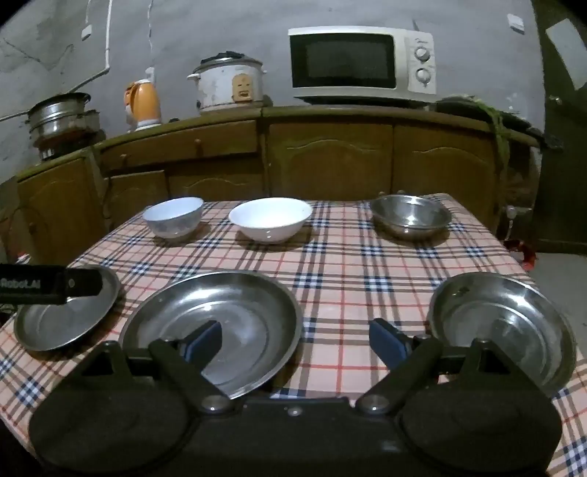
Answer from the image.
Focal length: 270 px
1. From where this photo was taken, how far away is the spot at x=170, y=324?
320 mm.
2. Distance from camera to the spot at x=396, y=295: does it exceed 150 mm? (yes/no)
Yes.
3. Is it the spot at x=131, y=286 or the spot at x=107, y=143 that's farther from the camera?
The spot at x=107, y=143.
